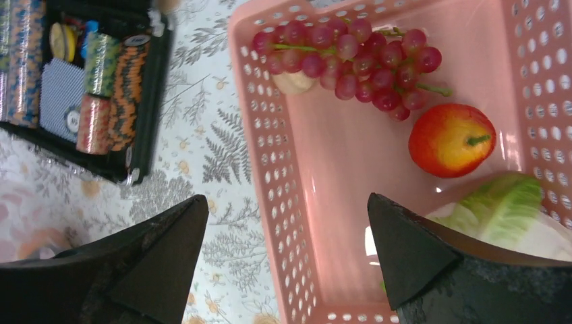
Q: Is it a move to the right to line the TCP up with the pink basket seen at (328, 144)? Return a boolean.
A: True
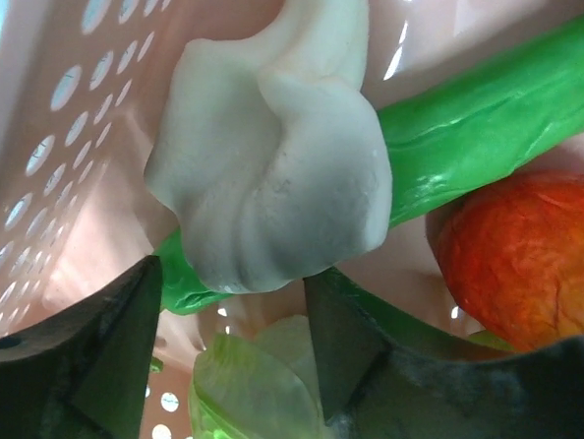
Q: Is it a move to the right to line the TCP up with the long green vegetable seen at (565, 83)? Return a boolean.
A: True
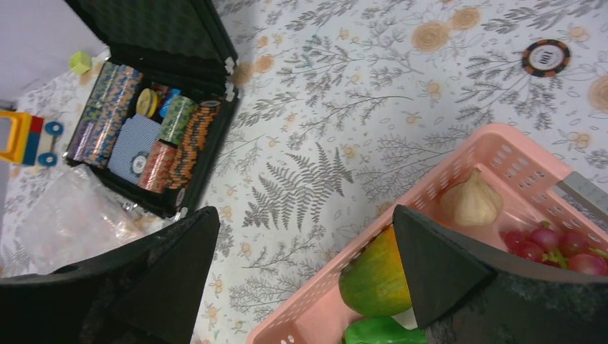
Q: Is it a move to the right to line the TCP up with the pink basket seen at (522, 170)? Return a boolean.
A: True
